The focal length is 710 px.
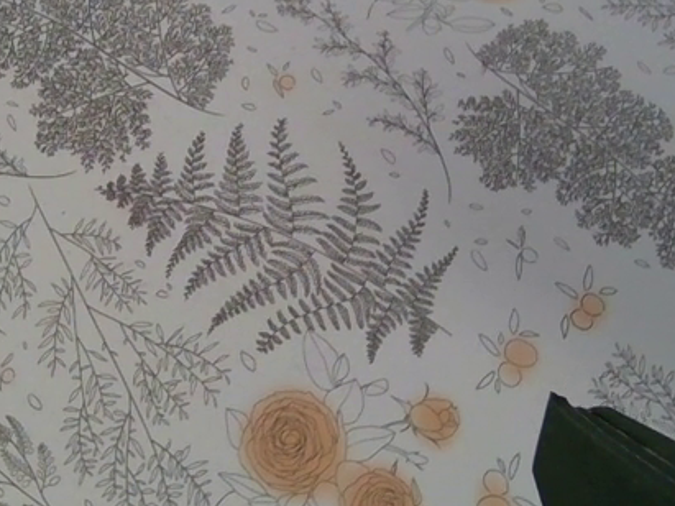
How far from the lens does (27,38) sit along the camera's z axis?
32.1 centimetres

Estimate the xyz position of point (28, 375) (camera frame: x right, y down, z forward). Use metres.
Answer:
(-0.129, 0.052, 0.282)

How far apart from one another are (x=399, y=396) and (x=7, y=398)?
16.1cm

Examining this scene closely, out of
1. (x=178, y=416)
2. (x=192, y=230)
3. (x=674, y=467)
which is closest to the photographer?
(x=674, y=467)

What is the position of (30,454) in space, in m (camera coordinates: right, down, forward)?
(-0.124, 0.082, 0.274)

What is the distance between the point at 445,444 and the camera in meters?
0.29

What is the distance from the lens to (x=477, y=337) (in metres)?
0.31

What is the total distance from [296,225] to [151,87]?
0.315 feet

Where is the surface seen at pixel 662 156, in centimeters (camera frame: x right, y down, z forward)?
(14.0, -4.3, 33.5)

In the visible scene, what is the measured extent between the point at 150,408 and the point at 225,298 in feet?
0.18

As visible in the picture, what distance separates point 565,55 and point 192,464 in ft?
0.82

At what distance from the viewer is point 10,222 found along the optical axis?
29.7 cm

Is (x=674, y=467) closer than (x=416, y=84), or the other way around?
(x=674, y=467)

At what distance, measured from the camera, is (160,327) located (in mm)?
293

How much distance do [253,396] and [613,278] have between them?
0.518ft

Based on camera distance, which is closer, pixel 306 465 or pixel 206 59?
pixel 306 465

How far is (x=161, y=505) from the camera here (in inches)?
10.85

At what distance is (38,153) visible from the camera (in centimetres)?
30.7

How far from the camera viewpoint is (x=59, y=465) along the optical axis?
0.900 ft

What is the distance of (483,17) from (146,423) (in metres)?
0.24

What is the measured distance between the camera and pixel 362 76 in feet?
1.09

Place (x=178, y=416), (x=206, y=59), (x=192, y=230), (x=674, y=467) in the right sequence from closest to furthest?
1. (x=674, y=467)
2. (x=178, y=416)
3. (x=192, y=230)
4. (x=206, y=59)

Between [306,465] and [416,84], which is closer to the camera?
[306,465]
